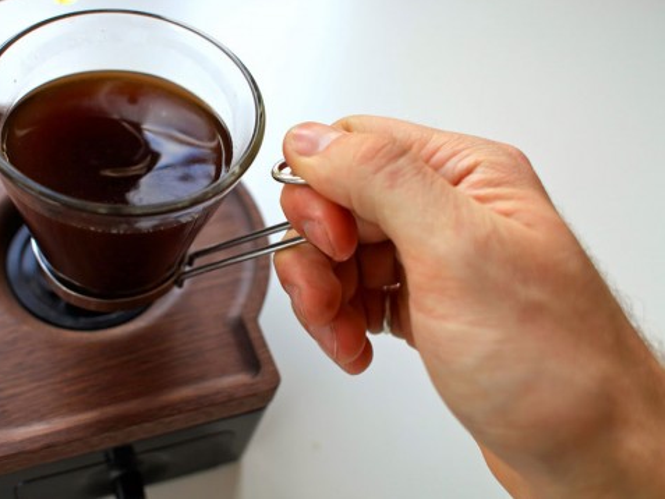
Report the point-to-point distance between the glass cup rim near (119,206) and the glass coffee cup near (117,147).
47 mm.
